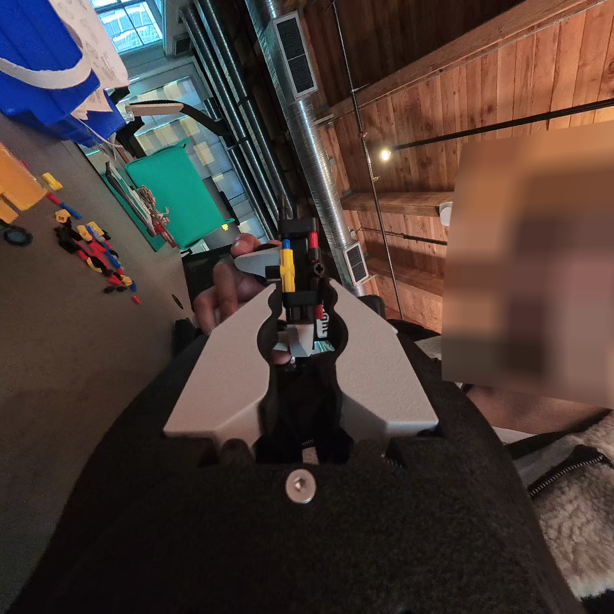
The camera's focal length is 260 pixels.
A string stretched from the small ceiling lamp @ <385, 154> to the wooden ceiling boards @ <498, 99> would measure 1.2 meters.
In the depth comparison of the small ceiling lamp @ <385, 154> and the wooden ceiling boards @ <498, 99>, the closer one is the wooden ceiling boards.
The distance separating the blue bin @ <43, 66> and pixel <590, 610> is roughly 0.6 meters.
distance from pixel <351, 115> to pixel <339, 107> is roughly 0.5 meters
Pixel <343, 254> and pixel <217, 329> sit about 4.1 meters from each other.
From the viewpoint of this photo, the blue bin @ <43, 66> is 0.3 meters away.
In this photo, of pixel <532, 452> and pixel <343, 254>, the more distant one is pixel <343, 254>.
